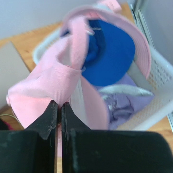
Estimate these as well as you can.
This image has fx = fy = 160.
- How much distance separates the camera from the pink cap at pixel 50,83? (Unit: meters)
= 0.137
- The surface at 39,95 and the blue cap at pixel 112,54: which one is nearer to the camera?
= surface at 39,95
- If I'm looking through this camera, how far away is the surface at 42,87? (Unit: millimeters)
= 137
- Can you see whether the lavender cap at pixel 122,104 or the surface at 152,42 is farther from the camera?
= surface at 152,42
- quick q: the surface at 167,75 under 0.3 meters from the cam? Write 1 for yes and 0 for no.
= 0
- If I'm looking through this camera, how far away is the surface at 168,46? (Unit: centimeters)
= 45.6
